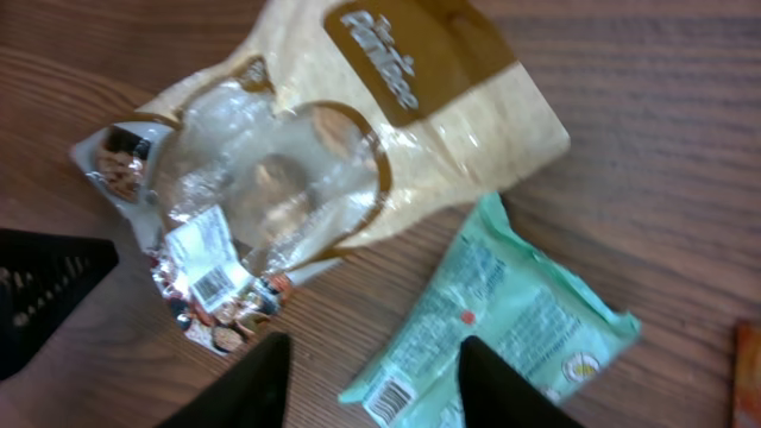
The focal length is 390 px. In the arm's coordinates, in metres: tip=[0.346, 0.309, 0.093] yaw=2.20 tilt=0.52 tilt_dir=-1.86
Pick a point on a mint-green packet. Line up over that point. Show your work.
Mint-green packet: at (503, 296)
Spot straight below the gripper: (436, 288)
Offset right in the picture ≈ 0.029 m
Offset up in the picture ≈ 0.000 m
Picture right, in the arm's axes = (cos(yaw), sin(yaw)) = (cos(2.20), sin(2.20)) = (-0.589, 0.808)
Picture up, in the arm's axes = (-sin(yaw), cos(yaw)) = (-0.808, -0.589)
Move = offset right × picture right + offset up × picture up = 0.029 × (-0.589, 0.808) + 0.000 × (-0.808, -0.589) = (-0.017, 0.023) m
Target = tip + move = (0.346, 0.309) + (-0.017, 0.023) = (0.329, 0.332) m
Distance to move = √((-0.017)² + 0.023²) = 0.029 m
Already lined up (within 0.02 m)? 0.029 ≥ 0.02, so no
